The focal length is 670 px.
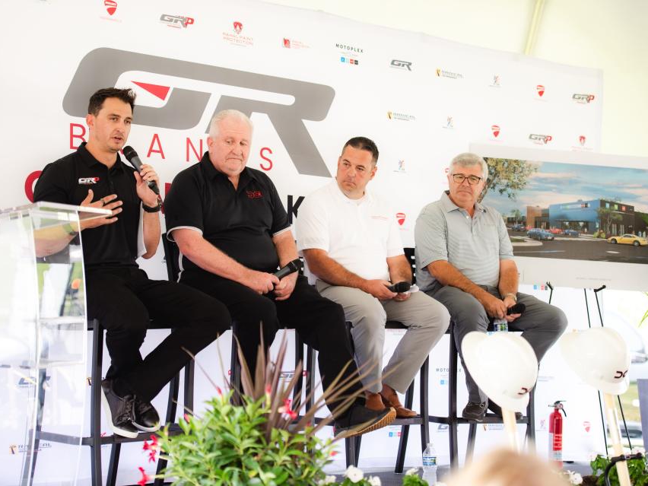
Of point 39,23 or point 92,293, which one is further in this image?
point 39,23

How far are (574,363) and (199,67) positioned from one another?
2.63 metres

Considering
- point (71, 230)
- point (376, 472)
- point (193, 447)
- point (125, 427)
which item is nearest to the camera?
point (193, 447)

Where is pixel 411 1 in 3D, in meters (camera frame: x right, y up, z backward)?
(0.62, 1.70, -4.74)

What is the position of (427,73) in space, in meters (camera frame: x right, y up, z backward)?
(0.67, 1.10, -4.36)

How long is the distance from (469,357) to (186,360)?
56.5 inches

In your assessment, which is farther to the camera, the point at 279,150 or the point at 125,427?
the point at 279,150

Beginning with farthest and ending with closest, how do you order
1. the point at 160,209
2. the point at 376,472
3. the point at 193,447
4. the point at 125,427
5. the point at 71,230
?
the point at 376,472 → the point at 160,209 → the point at 125,427 → the point at 71,230 → the point at 193,447

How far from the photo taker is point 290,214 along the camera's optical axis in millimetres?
3874

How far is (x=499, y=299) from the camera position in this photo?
3.55 meters

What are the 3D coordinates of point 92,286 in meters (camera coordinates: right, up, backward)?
(-0.90, -0.17, -2.62)

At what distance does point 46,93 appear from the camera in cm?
329

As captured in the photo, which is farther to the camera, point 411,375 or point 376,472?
point 376,472

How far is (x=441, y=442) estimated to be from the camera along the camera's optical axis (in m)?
4.12

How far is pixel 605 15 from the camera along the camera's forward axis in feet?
16.6

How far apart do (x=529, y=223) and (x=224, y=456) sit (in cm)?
348

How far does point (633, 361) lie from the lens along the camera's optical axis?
539 cm

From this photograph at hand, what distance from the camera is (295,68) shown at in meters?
3.95

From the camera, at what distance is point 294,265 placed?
3064 millimetres

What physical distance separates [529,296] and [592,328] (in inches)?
75.9

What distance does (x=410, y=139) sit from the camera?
4.27 meters

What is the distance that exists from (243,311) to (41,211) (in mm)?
1214

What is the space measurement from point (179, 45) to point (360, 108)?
115 centimetres
